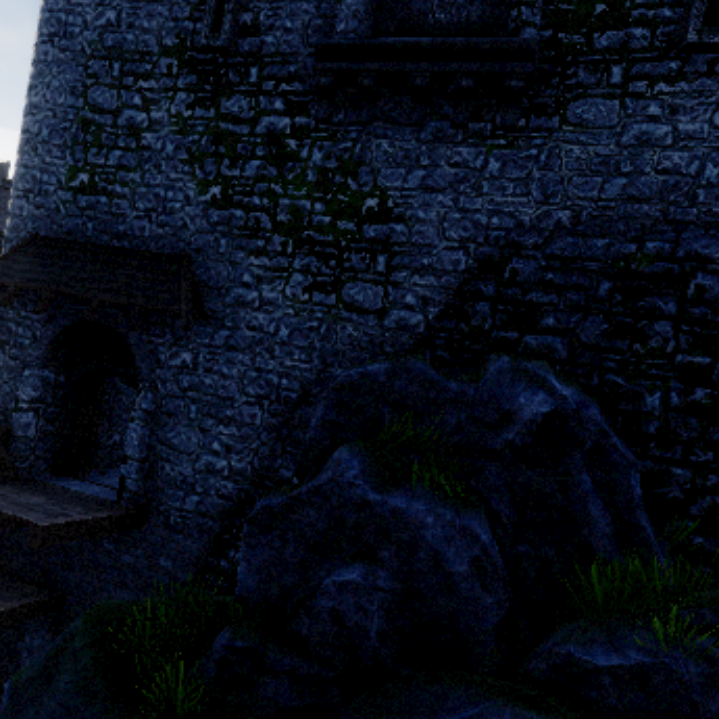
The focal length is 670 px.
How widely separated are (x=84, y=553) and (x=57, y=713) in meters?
6.38

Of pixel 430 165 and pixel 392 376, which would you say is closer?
pixel 392 376

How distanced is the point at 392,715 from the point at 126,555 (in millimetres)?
8794

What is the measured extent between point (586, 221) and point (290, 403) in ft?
20.7

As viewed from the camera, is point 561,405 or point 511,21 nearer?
point 561,405

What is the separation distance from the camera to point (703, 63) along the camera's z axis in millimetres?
11691

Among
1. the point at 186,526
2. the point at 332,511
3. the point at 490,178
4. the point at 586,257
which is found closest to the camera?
the point at 332,511

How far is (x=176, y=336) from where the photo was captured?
47.0 ft

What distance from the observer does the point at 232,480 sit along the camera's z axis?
13.5 metres

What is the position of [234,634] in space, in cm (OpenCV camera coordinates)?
(-173, 381, 875)

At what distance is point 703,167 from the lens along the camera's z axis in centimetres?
1147

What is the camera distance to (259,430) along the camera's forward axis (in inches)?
529

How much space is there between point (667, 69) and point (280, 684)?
11427mm

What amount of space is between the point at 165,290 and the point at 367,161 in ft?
15.8

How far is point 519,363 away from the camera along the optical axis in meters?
9.78

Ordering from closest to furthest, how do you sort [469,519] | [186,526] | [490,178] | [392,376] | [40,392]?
[469,519]
[392,376]
[490,178]
[186,526]
[40,392]

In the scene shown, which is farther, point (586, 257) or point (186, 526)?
point (186, 526)

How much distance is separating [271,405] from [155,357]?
3.02m

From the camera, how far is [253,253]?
13968 mm

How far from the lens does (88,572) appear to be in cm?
1422

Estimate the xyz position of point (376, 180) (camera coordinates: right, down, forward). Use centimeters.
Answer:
(29, -334, 1329)

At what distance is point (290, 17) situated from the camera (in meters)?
14.3

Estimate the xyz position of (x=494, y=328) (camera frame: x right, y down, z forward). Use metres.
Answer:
(2.36, -0.48, 11.98)
